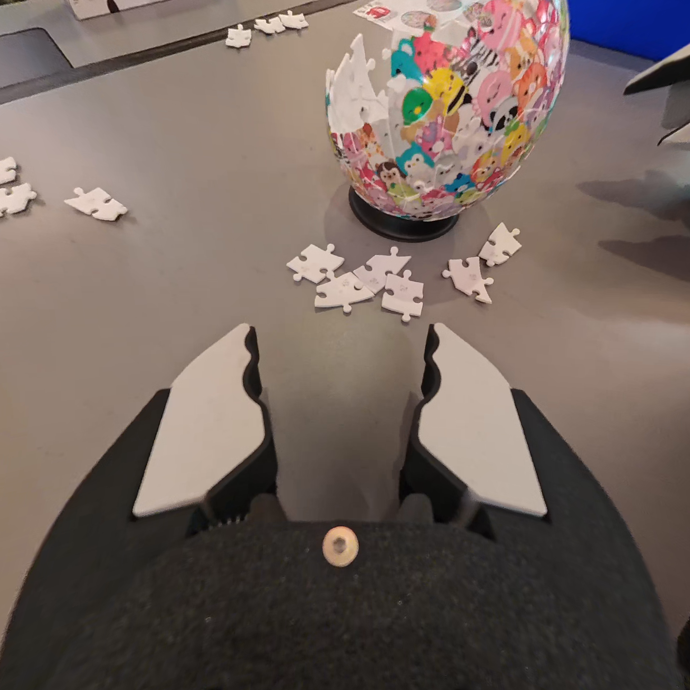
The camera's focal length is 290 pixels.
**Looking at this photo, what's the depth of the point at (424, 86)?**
Approx. 12.4 centimeters.

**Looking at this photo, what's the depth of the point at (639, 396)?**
Approx. 18.2 centimeters.

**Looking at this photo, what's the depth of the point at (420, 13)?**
Approx. 36.5 centimeters.

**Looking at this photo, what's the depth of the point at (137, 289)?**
Approx. 19.3 centimeters.

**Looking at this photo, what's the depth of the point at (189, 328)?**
Approx. 18.4 centimeters.

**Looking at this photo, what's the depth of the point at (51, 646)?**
Approx. 4.2 centimeters.

